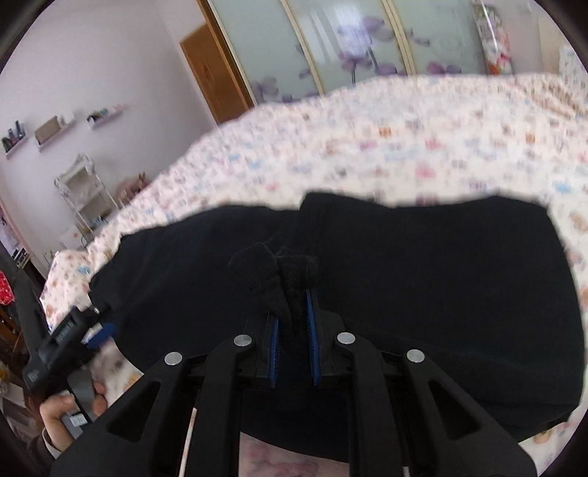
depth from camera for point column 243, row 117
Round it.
104 cm
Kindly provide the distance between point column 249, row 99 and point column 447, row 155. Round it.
243 cm
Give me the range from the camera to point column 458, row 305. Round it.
10 cm
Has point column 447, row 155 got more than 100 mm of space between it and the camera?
Yep
